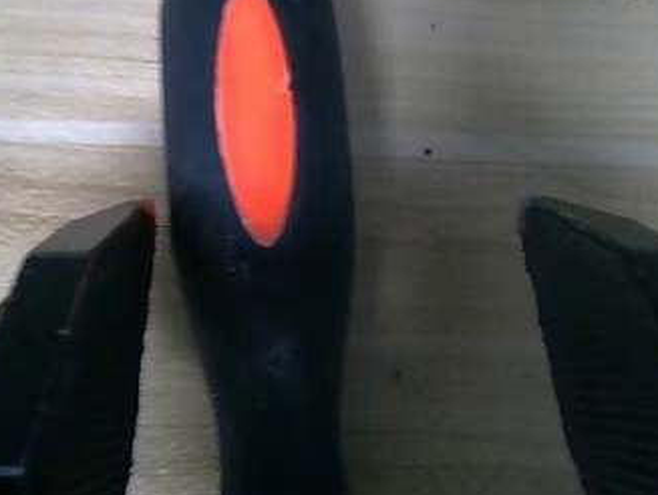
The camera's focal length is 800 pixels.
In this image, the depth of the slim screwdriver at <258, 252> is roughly 0.10 m.
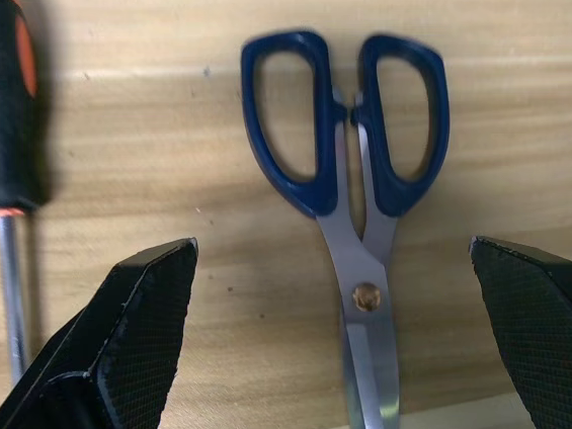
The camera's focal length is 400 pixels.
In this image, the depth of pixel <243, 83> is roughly 0.16 m.
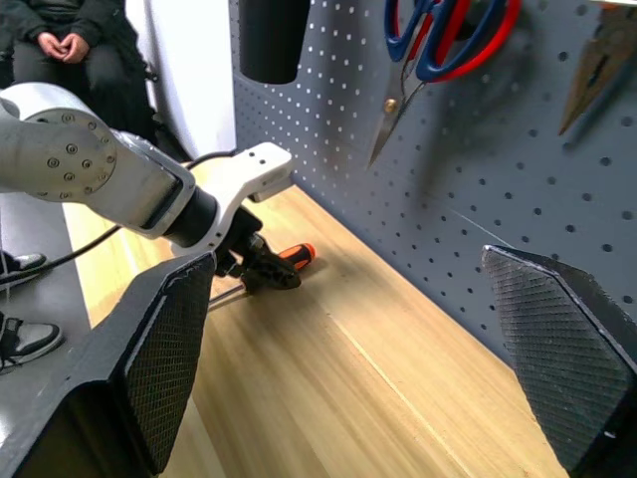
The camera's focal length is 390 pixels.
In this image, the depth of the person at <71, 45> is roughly 1.44 m.
